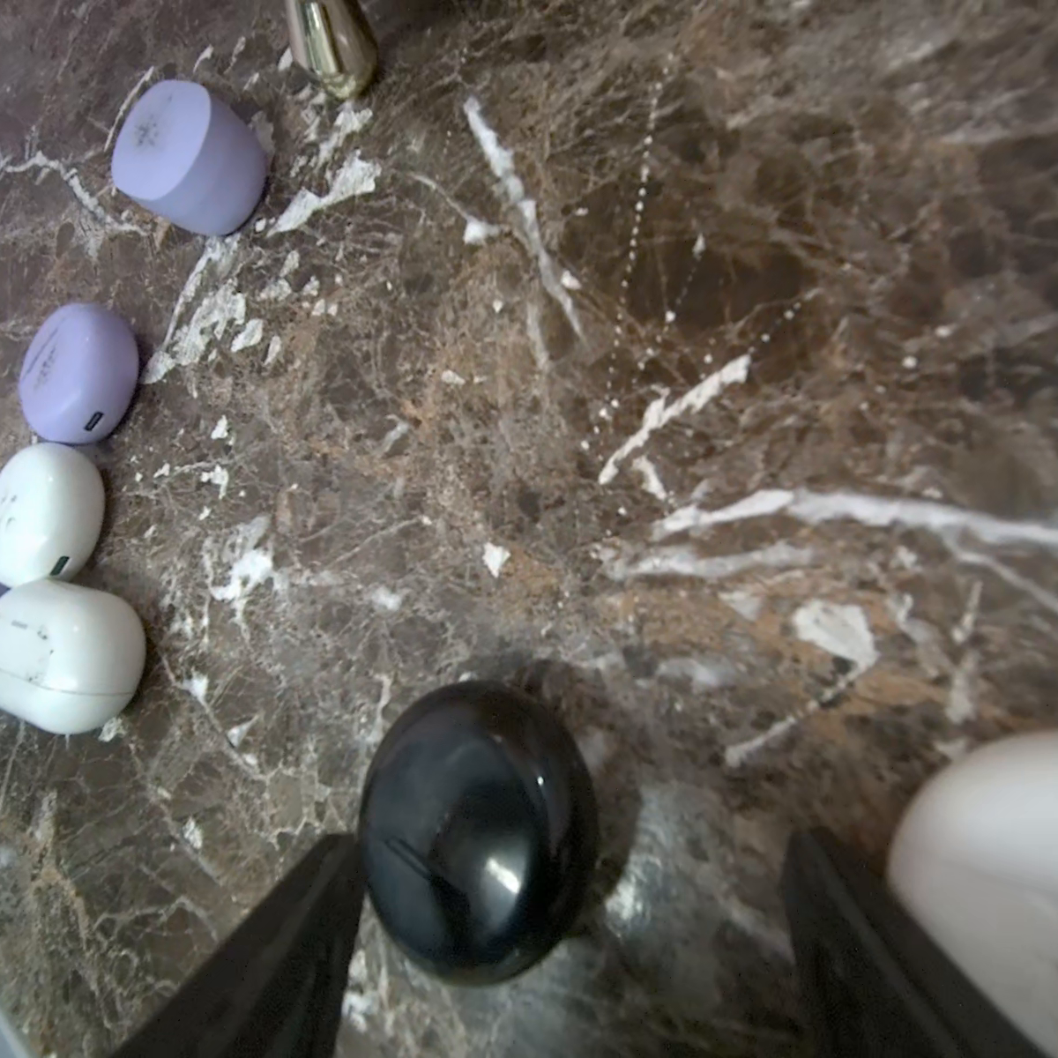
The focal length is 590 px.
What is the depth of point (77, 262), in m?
0.27
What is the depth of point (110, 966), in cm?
16.9
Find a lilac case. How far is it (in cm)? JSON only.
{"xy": [82, 354], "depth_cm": 20.5}
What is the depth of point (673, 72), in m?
0.14
